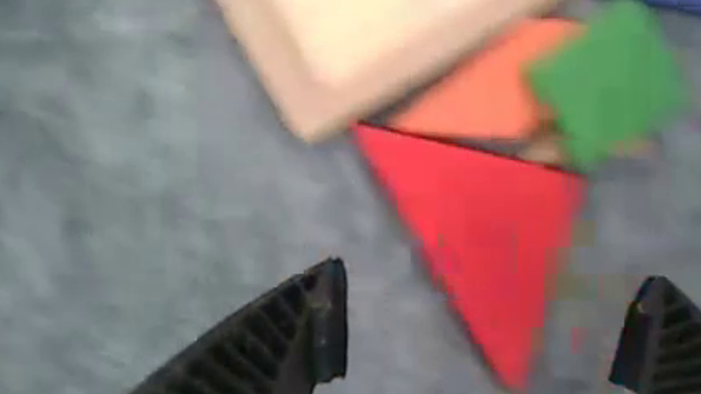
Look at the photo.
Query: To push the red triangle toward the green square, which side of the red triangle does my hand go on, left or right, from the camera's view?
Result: left
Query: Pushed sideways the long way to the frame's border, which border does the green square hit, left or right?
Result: left
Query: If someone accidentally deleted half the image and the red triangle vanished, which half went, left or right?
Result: right
